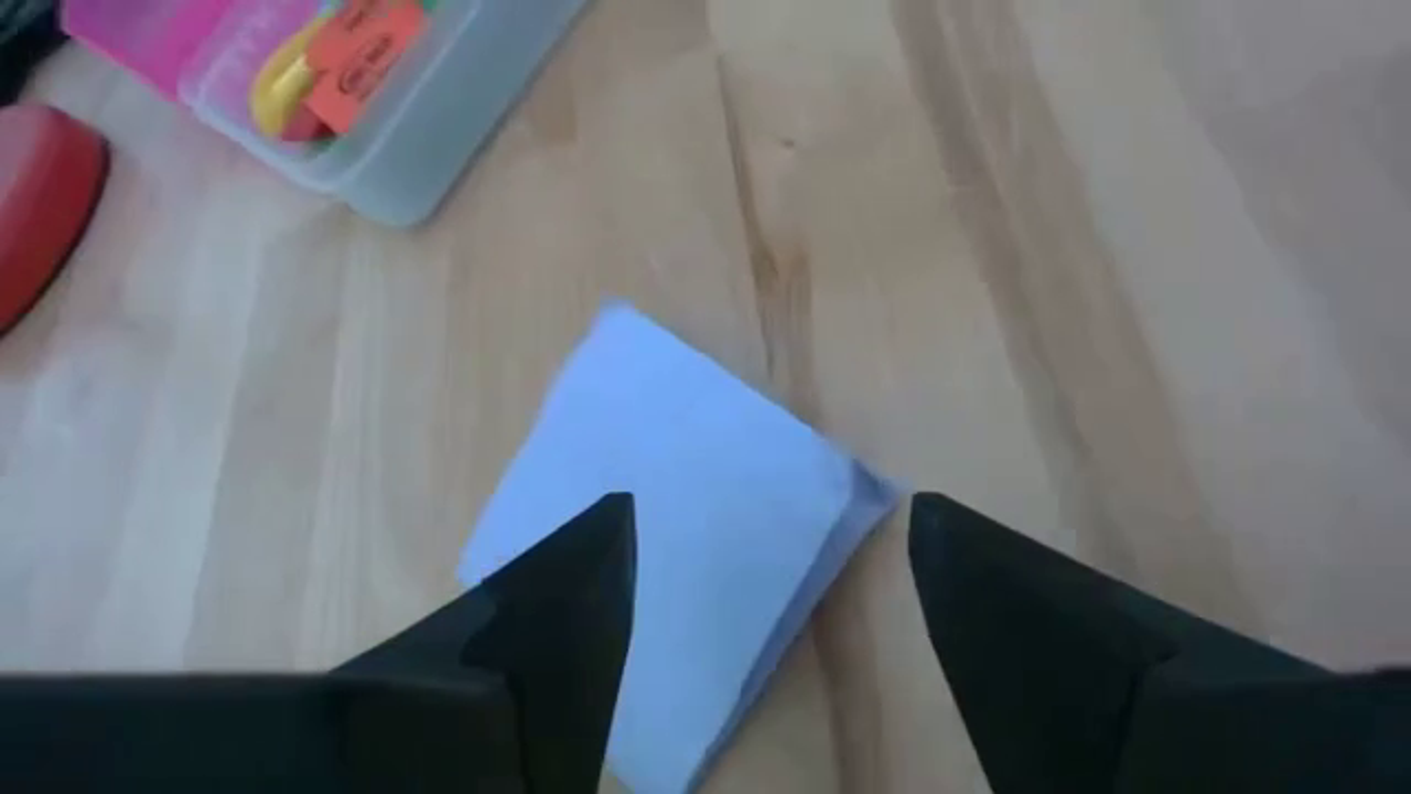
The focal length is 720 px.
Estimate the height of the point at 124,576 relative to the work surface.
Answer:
0.0 cm.
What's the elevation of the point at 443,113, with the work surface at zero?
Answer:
2.1 cm.
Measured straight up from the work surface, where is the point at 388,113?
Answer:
3.4 cm.
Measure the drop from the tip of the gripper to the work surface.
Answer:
3.1 cm.
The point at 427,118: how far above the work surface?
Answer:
2.5 cm.
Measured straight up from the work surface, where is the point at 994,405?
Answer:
0.0 cm.
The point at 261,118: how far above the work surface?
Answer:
2.2 cm.
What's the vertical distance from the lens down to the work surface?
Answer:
13.3 cm.
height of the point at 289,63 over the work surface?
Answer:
2.4 cm.
